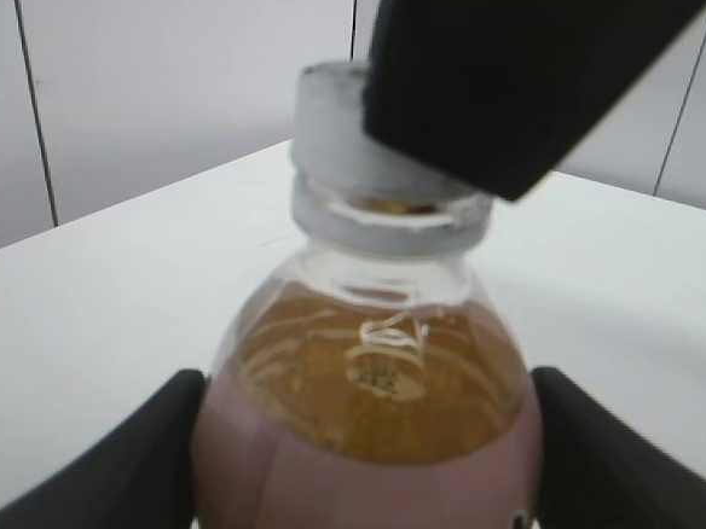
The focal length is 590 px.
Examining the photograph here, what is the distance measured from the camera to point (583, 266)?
0.480 metres

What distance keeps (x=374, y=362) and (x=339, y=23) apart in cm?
70.6

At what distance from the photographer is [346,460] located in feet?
0.279

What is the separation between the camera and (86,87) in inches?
20.44

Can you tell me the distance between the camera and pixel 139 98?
0.562m

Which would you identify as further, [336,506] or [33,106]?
[33,106]

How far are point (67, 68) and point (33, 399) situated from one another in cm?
30.7

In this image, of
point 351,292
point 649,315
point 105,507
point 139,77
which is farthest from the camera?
point 139,77

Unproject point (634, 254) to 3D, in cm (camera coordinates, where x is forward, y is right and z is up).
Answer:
(50.4, 23.6, 0.9)

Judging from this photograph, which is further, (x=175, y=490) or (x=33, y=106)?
(x=33, y=106)

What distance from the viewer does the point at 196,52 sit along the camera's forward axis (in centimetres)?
58.9

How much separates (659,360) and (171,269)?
1.099 ft

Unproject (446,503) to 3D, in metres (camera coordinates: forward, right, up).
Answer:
(0.085, 0.013, -0.033)

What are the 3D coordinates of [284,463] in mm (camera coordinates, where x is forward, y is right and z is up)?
(86, -10, -28)

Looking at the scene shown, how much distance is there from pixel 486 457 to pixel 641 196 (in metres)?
0.599

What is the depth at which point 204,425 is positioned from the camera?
0.332 feet

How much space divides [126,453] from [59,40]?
0.496 meters

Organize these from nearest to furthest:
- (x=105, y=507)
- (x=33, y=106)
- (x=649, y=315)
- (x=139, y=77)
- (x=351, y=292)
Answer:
(x=105, y=507)
(x=351, y=292)
(x=649, y=315)
(x=33, y=106)
(x=139, y=77)

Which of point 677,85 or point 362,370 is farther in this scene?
point 677,85

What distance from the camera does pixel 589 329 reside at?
15.98 inches

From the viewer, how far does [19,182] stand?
1.662ft

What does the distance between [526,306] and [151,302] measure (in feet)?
0.847

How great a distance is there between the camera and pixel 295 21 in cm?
67.0
